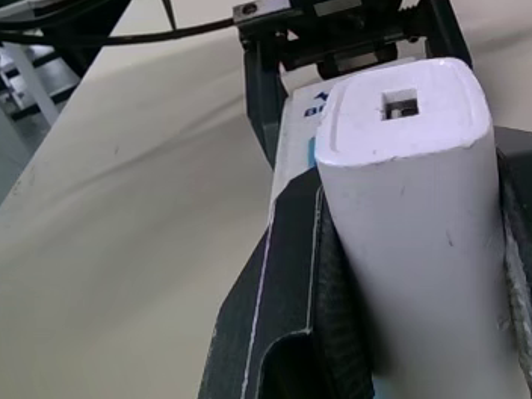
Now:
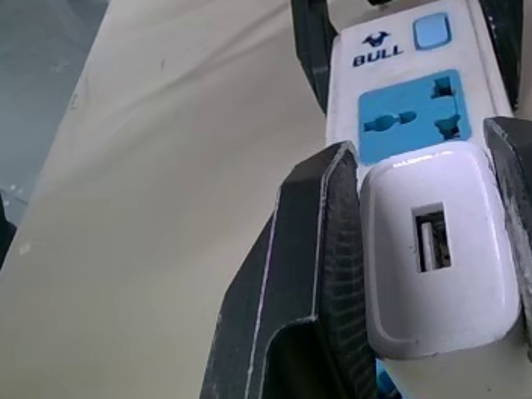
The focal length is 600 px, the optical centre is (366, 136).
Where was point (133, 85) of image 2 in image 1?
[82, 171]
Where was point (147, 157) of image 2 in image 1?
[90, 234]
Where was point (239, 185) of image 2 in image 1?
[189, 251]
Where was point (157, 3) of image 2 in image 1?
[115, 103]
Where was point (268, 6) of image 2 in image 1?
[227, 100]
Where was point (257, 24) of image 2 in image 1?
[216, 115]
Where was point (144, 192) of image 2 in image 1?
[83, 266]
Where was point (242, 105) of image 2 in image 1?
[196, 181]
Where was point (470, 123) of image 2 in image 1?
hidden
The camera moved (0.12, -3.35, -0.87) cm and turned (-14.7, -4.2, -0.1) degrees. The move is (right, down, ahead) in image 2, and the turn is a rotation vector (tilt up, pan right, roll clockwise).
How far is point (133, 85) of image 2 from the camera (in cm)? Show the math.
Same point in image 1: (82, 171)
Lens distortion: small
Corrected for the turn = (82, 171) rotated by (14.7, 4.2, 0.1) degrees = (130, 16)
Parallax in y = 16 − 85 = -69 px
Pixels from centre = 16 − 136 = -120 px
Depth = (focal length × move down − pixels from centre × move ahead) ÷ parallax = (600 × (-3.35) − (-120) × (-0.87)) ÷ (-69) = (-2010 − 104.4) ÷ (-69) = -2114.4 ÷ (-69) = 30.6 cm
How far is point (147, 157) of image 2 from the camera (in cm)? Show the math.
Same point in image 1: (90, 234)
Lens distortion: small
Corrected for the turn = (90, 234) rotated by (14.7, 4.2, 0.1) degrees = (144, 78)
Parallax in y = 78 − 157 = -79 px
Pixels from centre = 78 − 136 = -58 px
Depth = (focal length × move down − pixels from centre × move ahead) ÷ parallax = (600 × (-3.35) − (-58) × (-0.87)) ÷ (-79) = (-2010 − 50.46) ÷ (-79) = -2060.46 ÷ (-79) = 26.1 cm
